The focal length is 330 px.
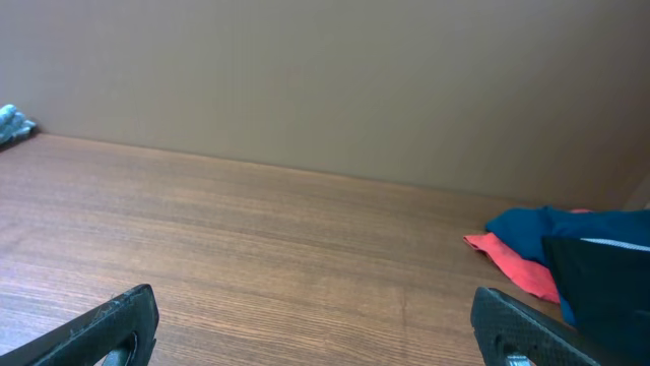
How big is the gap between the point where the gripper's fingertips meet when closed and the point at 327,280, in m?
0.284

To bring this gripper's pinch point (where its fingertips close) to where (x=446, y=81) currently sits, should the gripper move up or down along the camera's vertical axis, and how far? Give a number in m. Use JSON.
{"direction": "up", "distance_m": 0.196}

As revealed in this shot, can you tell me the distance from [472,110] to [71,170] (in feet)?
2.188

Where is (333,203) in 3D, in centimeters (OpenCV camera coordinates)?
(1.9, 3.4, 52.7)

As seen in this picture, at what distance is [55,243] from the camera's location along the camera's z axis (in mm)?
375

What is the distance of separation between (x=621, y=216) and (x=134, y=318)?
1.951ft

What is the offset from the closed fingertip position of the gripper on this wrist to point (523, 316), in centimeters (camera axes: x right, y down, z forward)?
(4.6, -0.5, -2.1)

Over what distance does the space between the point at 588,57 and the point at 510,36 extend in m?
0.121

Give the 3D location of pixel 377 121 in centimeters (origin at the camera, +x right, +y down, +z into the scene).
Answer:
(9.6, -10.5, 56.9)

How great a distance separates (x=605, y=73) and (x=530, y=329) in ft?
1.983

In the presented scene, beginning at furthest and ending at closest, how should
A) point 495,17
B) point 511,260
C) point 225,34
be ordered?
point 225,34 > point 495,17 > point 511,260

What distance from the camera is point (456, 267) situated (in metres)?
0.412

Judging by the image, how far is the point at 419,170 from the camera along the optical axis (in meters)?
0.601

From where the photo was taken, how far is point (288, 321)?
312 mm

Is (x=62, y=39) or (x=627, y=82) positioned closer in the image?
(x=627, y=82)

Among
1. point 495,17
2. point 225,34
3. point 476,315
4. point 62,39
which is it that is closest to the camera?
point 476,315

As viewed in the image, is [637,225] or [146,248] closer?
[146,248]

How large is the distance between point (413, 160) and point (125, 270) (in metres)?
0.467

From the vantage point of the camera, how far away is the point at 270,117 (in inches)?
23.12

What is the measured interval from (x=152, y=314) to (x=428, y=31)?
52.6 centimetres

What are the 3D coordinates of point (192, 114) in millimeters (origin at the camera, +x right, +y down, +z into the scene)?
(-237, -125, 602)

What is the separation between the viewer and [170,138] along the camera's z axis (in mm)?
630

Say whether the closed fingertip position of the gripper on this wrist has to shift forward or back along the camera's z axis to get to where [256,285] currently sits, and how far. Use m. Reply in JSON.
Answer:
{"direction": "forward", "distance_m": 0.255}

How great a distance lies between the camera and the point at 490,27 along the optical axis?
0.484 m

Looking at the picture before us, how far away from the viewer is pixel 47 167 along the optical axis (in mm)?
537

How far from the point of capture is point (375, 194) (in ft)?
1.860

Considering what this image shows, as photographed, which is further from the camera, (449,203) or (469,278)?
(449,203)
